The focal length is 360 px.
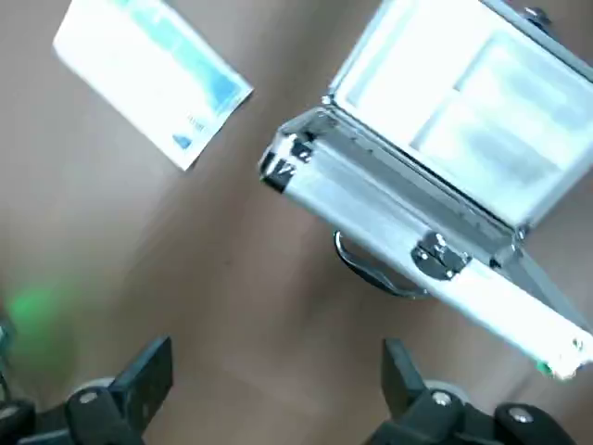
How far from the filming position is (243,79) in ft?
1.525

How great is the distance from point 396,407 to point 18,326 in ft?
2.358

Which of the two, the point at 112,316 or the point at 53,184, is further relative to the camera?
the point at 112,316

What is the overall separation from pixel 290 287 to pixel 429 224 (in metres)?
0.341

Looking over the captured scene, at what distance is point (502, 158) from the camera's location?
0.383 metres

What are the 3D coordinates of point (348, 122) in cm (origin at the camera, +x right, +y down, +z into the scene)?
(5.0, -10.3, 35.3)

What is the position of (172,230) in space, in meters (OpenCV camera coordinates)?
(-0.186, 0.004, 0.533)

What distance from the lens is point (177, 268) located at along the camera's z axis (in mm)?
549

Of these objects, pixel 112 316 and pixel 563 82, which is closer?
pixel 563 82

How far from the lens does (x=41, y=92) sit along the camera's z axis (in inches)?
19.76

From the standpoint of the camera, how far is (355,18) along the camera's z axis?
1.430 ft

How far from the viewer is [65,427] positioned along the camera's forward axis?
86 mm

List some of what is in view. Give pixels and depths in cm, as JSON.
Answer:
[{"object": "partition", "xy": [445, 115], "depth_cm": 37.8}, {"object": "kit", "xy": [417, 232], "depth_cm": 21.9}]

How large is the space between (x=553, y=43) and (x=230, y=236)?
42.7cm

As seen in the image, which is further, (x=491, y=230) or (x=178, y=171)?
(x=178, y=171)

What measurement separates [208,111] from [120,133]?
13.5cm

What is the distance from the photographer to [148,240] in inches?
21.35

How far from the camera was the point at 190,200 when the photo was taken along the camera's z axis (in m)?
0.518
